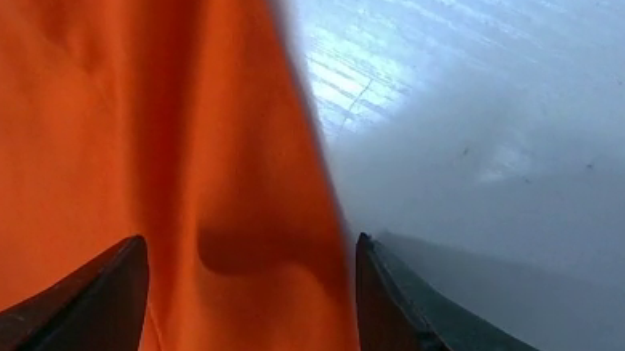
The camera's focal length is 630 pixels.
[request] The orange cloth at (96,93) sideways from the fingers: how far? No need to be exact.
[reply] left 4 centimetres
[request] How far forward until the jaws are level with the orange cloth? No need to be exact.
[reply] approx. 4 centimetres
